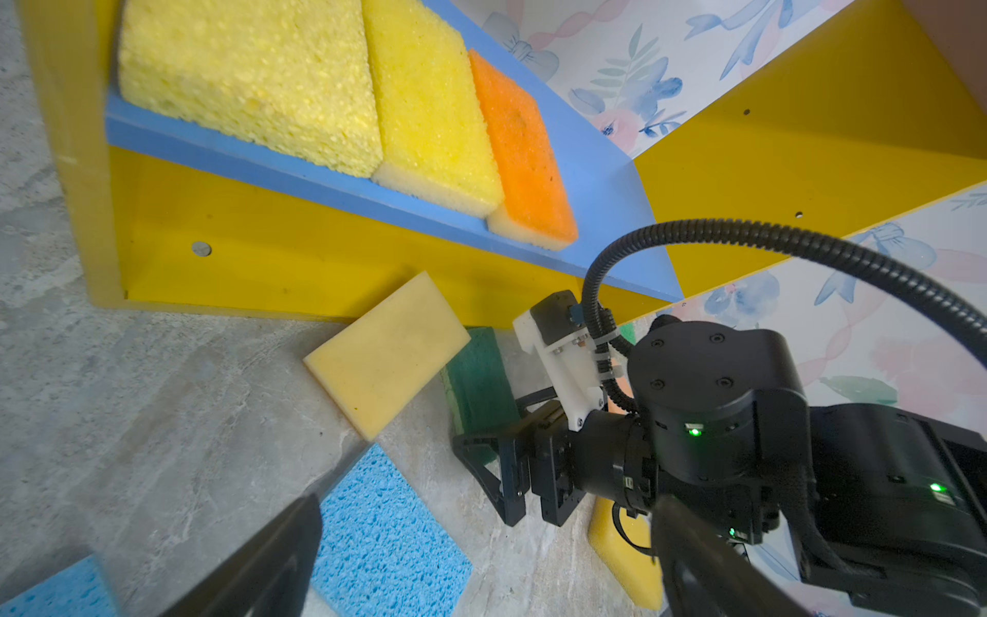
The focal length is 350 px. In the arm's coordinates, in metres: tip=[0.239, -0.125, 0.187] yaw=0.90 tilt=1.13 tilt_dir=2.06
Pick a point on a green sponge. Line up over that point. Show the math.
Green sponge: at (474, 378)
Where the gripper would land: (292, 522)
Offset right in the image ≈ 0.127 m
Offset up in the image ≈ 0.110 m
Image right, in the arm's axes = (cos(yaw), sin(yaw)) = (cos(0.90), sin(0.90)) = (0.622, 0.783)
Image up, in the arm's axes = (-sin(yaw), cos(yaw)) = (-0.783, 0.622)
Move = offset right × image right + offset up × image up = 0.127 × (0.622, 0.783) + 0.110 × (-0.783, 0.622) = (-0.007, 0.168) m
Target = tip + move = (0.239, -0.125) + (-0.007, 0.168) = (0.232, 0.043) m
Length of the move = √((-0.007)² + 0.168²) = 0.168 m
Lined up already (within 0.02 m)? 0.168 ≥ 0.02, so no
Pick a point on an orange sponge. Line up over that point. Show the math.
Orange sponge: at (532, 219)
Where the gripper would land: (292, 522)
Offset right in the image ≈ 0.052 m
Offset up in the image ≈ 0.145 m
Image right, in the arm's axes = (cos(yaw), sin(yaw)) = (cos(0.90), sin(0.90)) = (0.622, 0.783)
Image up, in the arm's axes = (-sin(yaw), cos(yaw)) = (-0.783, 0.622)
Move = offset right × image right + offset up × image up = 0.052 × (0.622, 0.783) + 0.145 × (-0.783, 0.622) = (-0.081, 0.131) m
Target = tip + move = (0.239, -0.125) + (-0.081, 0.131) = (0.158, 0.006) m
Length of the move = √((-0.081)² + 0.131²) = 0.154 m
Lined up already (within 0.02 m)? 0.154 ≥ 0.02, so no
